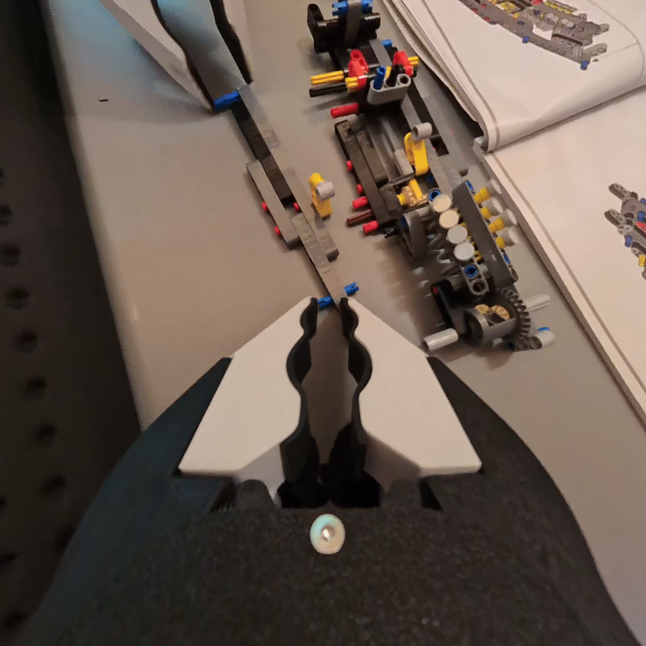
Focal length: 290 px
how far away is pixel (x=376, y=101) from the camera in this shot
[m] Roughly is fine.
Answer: 0.16 metres
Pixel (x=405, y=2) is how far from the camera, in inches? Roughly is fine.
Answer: 8 inches
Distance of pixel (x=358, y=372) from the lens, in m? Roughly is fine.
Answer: 0.11 metres
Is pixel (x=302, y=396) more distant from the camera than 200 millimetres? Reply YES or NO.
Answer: NO
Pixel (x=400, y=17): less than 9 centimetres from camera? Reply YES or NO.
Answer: NO
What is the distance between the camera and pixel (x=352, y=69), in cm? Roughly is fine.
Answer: 16 centimetres
